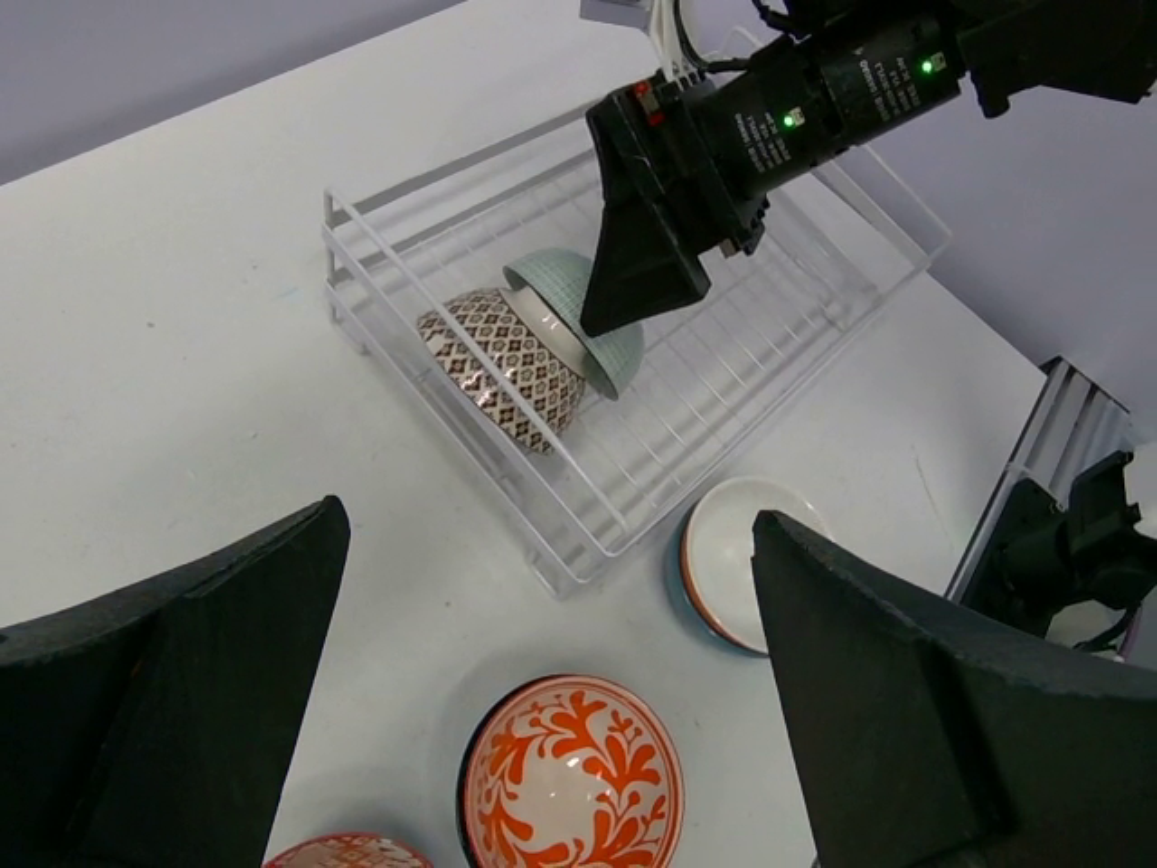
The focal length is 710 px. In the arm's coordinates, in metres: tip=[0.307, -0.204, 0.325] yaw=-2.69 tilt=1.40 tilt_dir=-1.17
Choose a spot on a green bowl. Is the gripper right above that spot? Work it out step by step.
Green bowl: pixel (555, 272)
Spot straight below the gripper: (412, 718)
Gap right in the picture ~ 0.041 m
Gap up in the picture ~ 0.232 m
Picture right, in the arm's axes = (cos(yaw), sin(yaw)) = (cos(-2.69), sin(-2.69)) = (-0.900, -0.436)
Picture up, in the arm's axes = (-sin(yaw), cos(yaw)) = (0.436, -0.900)
Move = gap right * picture right + gap up * picture up = 0.041 * (-0.900, -0.436) + 0.232 * (0.436, -0.900) = (0.064, -0.227) m
New position = tip + move = (0.307, -0.204) + (0.064, -0.227) = (0.371, -0.431) m
Length of the move = sqrt(0.064**2 + (-0.227)**2) = 0.236 m
Lined up (within 0.02 m)? 0.236 >= 0.02, so no
